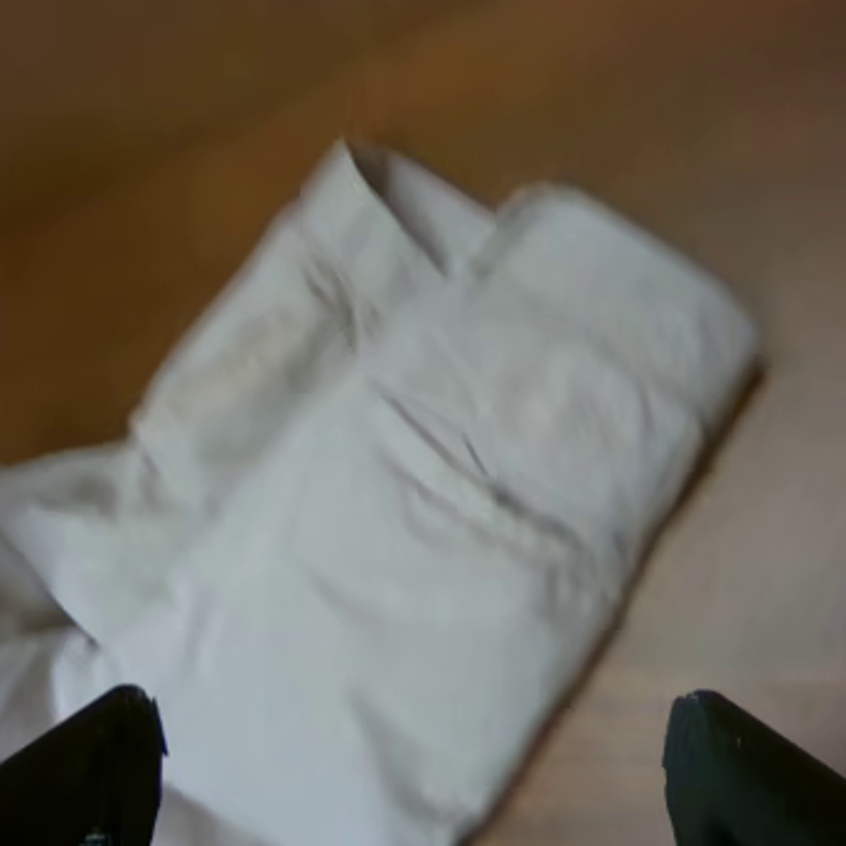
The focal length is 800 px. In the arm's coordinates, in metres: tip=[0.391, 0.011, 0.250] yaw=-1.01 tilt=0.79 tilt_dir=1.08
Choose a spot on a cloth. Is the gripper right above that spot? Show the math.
Cloth: pixel (338, 557)
Going straight down, the gripper lands at: (702, 666)
Error right in the image ≈ -0.119 m
Error up in the image ≈ 0.040 m
Image right, in the arm's axes = (cos(yaw), sin(yaw)) = (cos(-1.01), sin(-1.01)) = (0.532, -0.847)
Image up, in the arm's axes = (-sin(yaw), cos(yaw)) = (0.847, 0.532)
Move = error right × image right + error up × image up = -0.119 × (0.532, -0.847) + 0.040 × (0.847, 0.532) = (-0.029, 0.122) m
Goal = tip + move = (0.391, 0.011) + (-0.029, 0.122) = (0.362, 0.133) m
Distance to move = √((-0.029)² + 0.122²) = 0.125 m
Lined up (within 0.02 m)? 0.125 ≥ 0.02, so no
